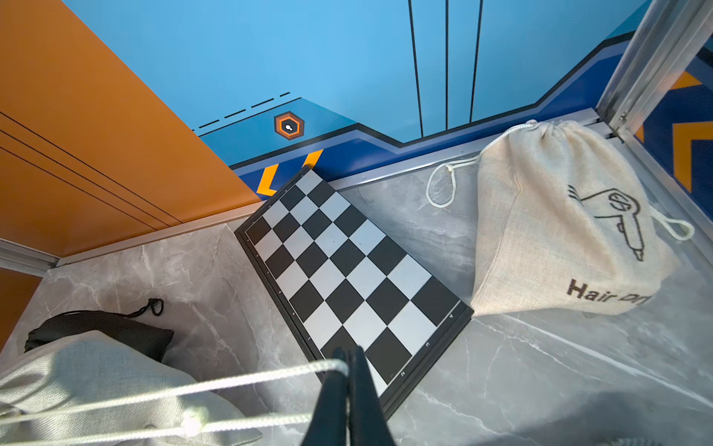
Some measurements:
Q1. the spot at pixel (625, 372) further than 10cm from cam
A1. Yes

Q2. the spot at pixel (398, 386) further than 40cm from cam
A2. No

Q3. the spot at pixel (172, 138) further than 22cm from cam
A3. Yes

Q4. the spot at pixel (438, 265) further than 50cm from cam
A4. No

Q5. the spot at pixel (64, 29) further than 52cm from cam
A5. No

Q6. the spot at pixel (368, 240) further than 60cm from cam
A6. No

